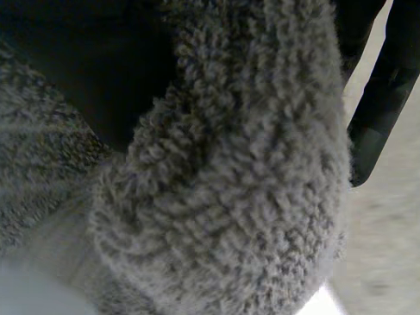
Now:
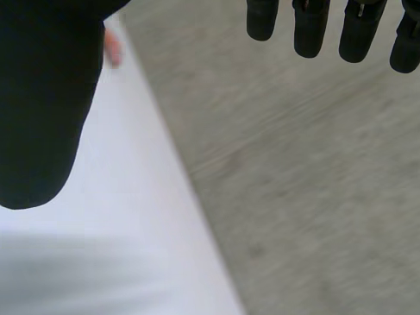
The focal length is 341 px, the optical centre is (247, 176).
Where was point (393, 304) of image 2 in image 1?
out of view
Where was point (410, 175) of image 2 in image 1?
out of view
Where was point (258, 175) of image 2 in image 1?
[363, 200]
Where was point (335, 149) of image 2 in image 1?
out of view
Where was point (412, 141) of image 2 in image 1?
out of view
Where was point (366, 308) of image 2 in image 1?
out of view
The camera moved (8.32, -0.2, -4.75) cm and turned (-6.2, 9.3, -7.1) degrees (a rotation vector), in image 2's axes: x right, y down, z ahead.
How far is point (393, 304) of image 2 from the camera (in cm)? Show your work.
Same point in image 1: out of view, so can't triangulate
Depth ≈ 57.0 cm
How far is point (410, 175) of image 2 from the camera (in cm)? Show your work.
Same point in image 1: out of view, so can't triangulate
Depth ≈ 60.5 cm
